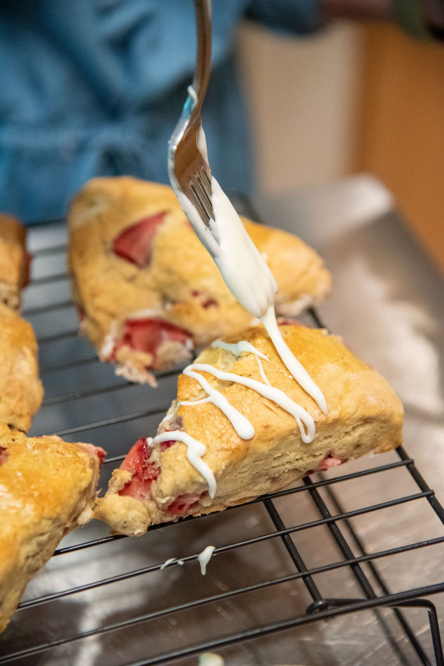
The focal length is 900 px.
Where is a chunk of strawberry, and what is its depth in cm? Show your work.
Position in the image: (150, 335)
Endpoints: (120, 338), (190, 333)
Span in the image = √((190 - 120)² + (338 - 333)²) = 70 px
Real span ≈ 2.8 cm
Distance = focal length × real span / span in the image = 900 × 2.8 / 70 = 36.0 cm
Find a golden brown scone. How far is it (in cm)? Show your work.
Position in the image: (272, 425)
Endpoints: (94, 513), (379, 374)
Span in the image = √((379 - 94)² + (513 - 374)²) = 317 px
Real span ≈ 10.5 cm
Distance = focal length × real span / span in the image = 900 × 10.5 / 317 = 29.8 cm
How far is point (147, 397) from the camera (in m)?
0.362
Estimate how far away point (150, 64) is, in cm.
45.7
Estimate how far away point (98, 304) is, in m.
0.364
